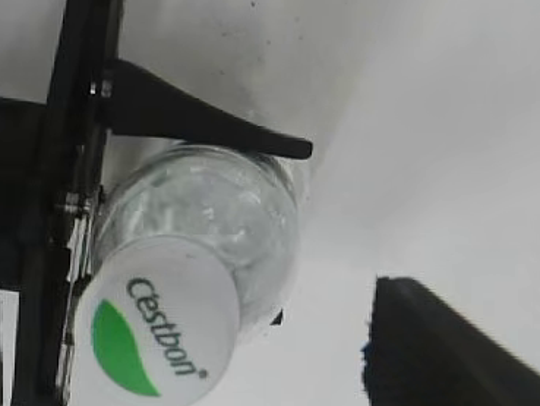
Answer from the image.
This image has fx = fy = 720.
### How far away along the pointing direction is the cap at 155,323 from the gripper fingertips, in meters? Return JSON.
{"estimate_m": 0.014}

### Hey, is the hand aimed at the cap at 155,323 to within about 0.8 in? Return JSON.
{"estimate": true}

